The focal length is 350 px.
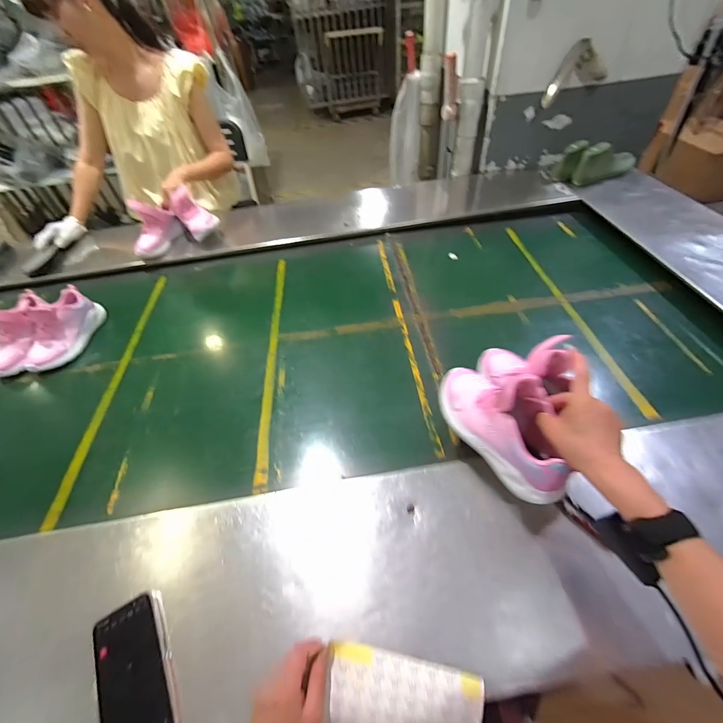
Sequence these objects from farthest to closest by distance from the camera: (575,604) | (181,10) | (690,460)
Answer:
(181,10) > (690,460) > (575,604)

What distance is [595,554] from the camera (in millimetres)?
458

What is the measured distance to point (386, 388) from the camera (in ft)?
2.276

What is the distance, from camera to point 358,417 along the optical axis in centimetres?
65.9

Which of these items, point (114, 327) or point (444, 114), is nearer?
point (114, 327)

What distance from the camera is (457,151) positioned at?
114.3 centimetres

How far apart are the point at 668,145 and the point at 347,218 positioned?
1.513m

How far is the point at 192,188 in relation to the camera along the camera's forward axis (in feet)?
3.805

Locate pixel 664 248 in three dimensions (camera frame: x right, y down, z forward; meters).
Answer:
(0.755, -0.281, 0.872)

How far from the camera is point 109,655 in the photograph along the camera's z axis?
0.425 metres

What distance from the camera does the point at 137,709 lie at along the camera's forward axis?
1.291ft

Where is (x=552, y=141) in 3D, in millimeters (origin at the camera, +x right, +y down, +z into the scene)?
(611, -704, 1118)

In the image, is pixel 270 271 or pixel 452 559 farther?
pixel 270 271

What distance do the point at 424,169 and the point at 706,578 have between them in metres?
1.580

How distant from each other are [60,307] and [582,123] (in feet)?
4.933

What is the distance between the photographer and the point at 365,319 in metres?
0.828

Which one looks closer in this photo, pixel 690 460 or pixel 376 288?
pixel 690 460

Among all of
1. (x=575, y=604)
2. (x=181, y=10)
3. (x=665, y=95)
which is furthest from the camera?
(x=181, y=10)

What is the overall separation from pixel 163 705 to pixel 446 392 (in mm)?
521

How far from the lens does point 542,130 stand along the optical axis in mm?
1087

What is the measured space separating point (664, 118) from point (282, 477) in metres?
1.542

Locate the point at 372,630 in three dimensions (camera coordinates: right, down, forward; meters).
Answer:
(0.014, 0.346, 0.450)

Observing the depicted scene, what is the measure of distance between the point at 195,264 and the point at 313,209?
1.319 metres
